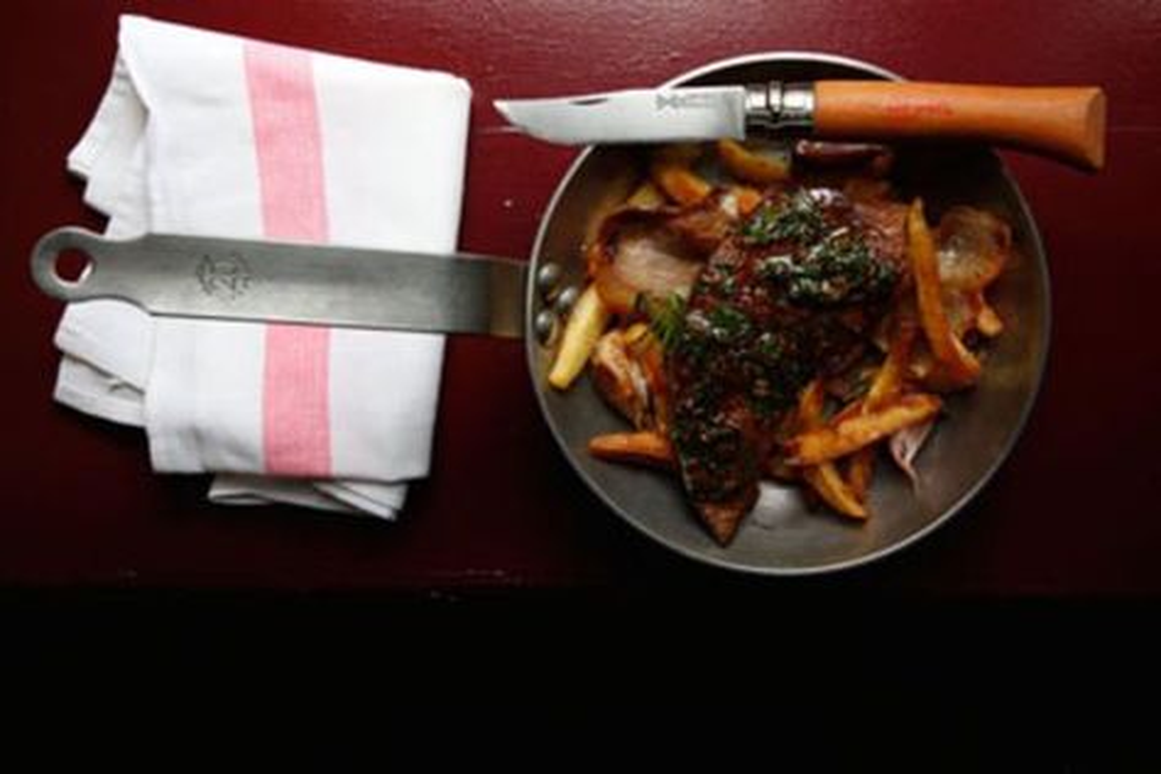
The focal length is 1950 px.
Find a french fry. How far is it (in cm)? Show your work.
Location: (934, 309)
Edges: (912, 204), (956, 388)
Apparent size = sqrt((956 - 912)^2 + (388 - 204)^2) = 189 px
Real size: about 8.2 cm
Depth = focal length * real size / apparent size = 1950 * 8.2 / 189 = 84.6 cm
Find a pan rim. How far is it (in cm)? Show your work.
Location: (878, 552)
Edges: (554, 194), (1000, 464)
Apparent size = sqrt((1000 - 554)^2 + (464 - 194)^2) = 521 px
Real size: about 22.4 cm
Depth = focal length * real size / apparent size = 1950 * 22.4 / 521 = 83.8 cm
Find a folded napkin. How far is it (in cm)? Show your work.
Location: (268, 184)
Edges: (253, 42), (282, 498)
Apparent size = sqrt((282 - 253)^2 + (498 - 42)^2) = 457 px
Real size: about 20.8 cm
Depth = focal length * real size / apparent size = 1950 * 20.8 / 457 = 88.8 cm
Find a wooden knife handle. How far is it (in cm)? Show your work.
Location: (968, 116)
Edges: (816, 104), (1103, 126)
Apparent size = sqrt((1103 - 816)^2 + (126 - 104)^2) = 288 px
Real size: about 12.0 cm
Depth = focal length * real size / apparent size = 1950 * 12.0 / 288 = 81.2 cm
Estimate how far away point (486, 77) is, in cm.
92.8
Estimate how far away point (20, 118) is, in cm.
92.7
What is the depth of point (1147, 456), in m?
0.92
